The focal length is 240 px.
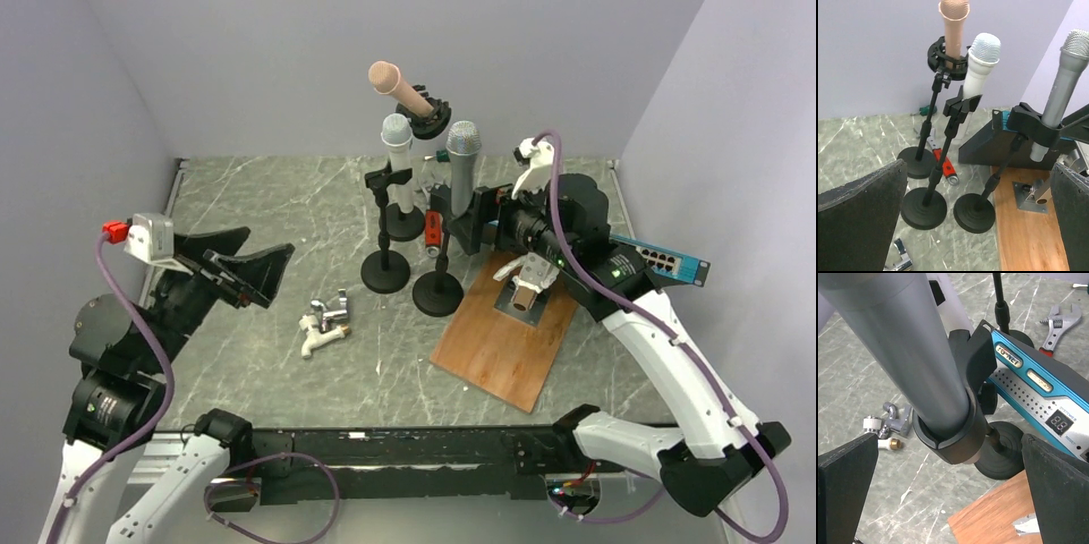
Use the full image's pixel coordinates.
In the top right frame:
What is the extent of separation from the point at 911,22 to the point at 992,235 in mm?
585

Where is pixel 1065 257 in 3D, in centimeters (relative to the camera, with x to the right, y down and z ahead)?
(28.1, 30.8, 57.7)

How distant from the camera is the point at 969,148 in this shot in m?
0.649

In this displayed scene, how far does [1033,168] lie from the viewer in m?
0.773

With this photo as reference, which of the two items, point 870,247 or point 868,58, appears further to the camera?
point 868,58

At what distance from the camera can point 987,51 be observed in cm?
36.0

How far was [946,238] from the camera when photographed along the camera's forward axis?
557mm

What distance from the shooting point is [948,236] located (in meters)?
0.561

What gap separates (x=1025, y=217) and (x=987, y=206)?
0.115m

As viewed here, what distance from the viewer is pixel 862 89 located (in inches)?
28.91

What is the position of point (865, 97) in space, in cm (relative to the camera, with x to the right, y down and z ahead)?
(-25.3, -11.1, 75.3)

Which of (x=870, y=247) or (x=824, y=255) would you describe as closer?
(x=824, y=255)

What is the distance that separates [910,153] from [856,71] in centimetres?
26.1

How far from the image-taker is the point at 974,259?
1.751ft

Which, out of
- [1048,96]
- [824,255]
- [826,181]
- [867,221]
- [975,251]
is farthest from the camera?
[1048,96]

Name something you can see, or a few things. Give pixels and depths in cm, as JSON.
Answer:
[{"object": "grey microphone", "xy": [1066, 84], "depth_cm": 35.6}]

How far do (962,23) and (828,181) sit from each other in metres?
0.453

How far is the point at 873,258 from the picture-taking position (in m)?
0.112
